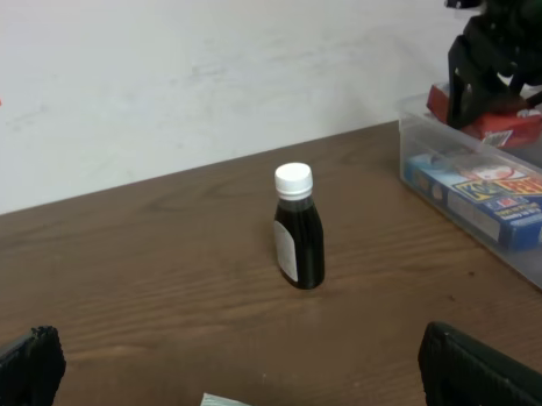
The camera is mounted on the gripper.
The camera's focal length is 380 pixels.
Is the blue box @ 525,213 lost if only the right half of the frame is kept? Format: JSON
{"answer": "no"}
Suppose the picture is shown in a mirror. Does the blue box @ 525,213 then appear on the left? Format: JSON
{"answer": "yes"}
